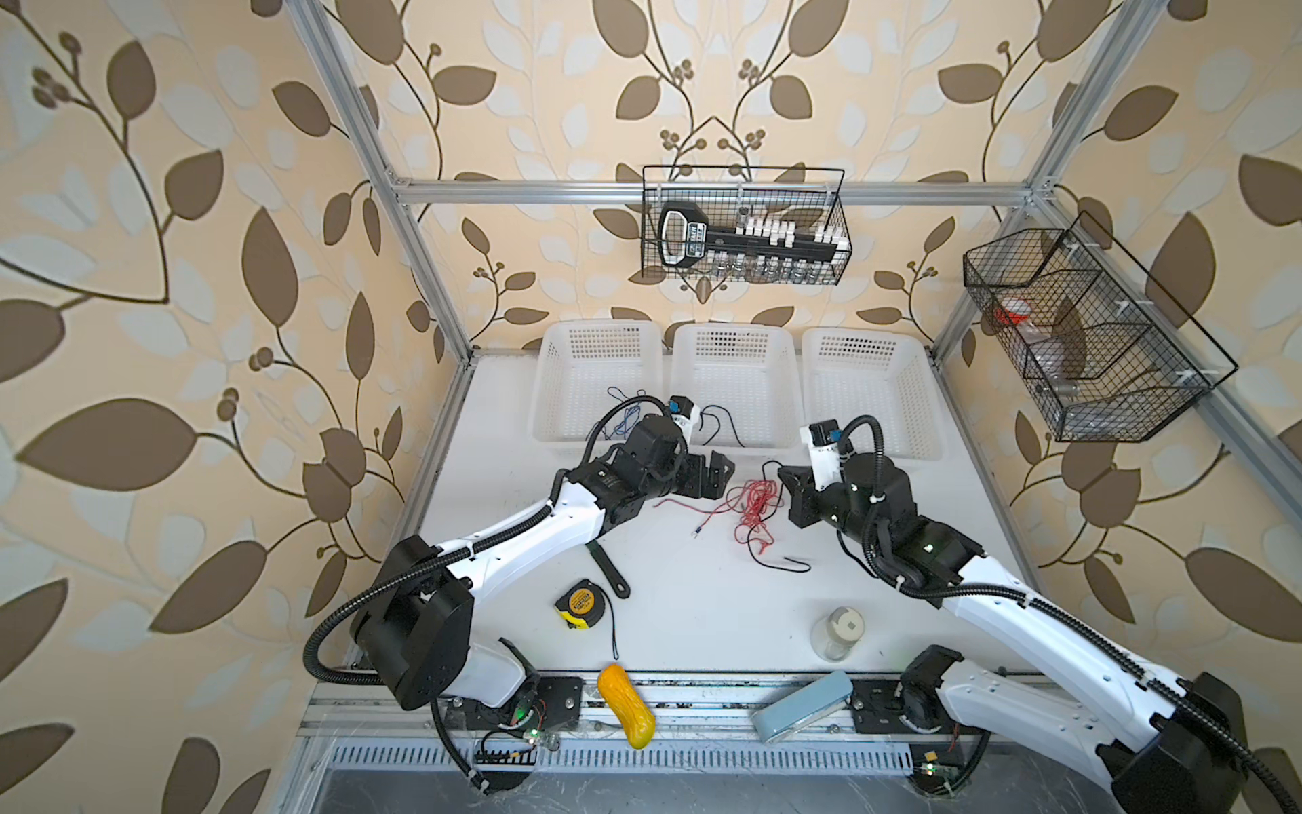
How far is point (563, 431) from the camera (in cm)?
107.6
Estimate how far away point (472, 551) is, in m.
0.459
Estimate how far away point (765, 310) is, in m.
1.162
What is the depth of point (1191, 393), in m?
0.621
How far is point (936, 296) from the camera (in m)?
1.126
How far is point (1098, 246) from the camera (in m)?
0.799
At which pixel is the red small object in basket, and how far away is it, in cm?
(1018, 319), 82.2 cm
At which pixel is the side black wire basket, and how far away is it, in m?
(1107, 357), 0.736 m
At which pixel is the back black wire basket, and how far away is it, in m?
(700, 222), 0.832 m
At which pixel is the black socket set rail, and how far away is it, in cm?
(687, 237), 85.5 cm
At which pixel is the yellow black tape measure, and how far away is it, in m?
(584, 604), 0.819 m
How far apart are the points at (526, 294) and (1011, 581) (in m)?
1.010
